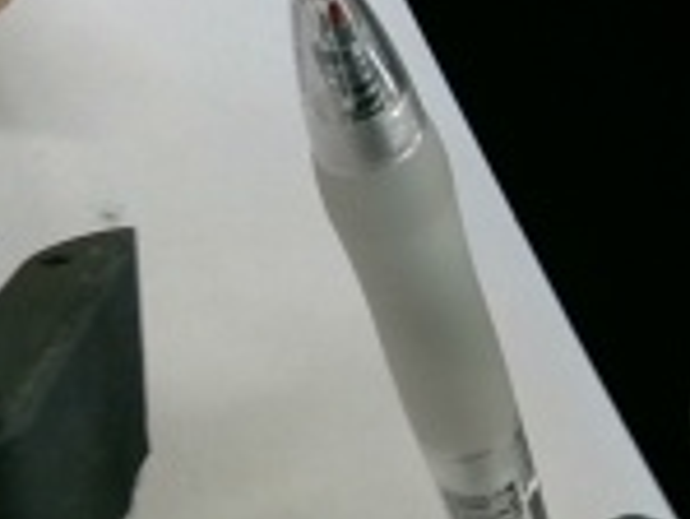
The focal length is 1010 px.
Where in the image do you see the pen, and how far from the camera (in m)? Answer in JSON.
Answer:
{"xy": [386, 178], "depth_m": 0.084}

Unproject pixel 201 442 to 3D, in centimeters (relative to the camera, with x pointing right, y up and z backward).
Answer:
(-3.7, -4.7, -26.4)

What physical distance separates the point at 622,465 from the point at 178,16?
1.051 feet

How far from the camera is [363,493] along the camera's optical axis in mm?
314

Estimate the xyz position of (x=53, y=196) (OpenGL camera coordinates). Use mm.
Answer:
(-76, 16, -262)

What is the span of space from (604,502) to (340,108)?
0.433 m

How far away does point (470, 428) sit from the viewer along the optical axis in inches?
4.16

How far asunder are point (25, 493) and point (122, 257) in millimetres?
30

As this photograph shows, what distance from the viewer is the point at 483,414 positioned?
10.6 cm

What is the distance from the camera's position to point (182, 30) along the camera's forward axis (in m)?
0.365

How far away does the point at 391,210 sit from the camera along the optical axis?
0.086m

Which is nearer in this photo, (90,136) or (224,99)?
(90,136)

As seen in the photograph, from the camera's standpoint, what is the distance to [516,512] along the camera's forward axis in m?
0.118

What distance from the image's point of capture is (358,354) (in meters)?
0.355

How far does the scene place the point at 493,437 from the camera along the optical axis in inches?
4.26

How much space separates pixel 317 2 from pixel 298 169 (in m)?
0.309

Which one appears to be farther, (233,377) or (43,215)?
(233,377)

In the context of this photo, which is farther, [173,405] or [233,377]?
[233,377]
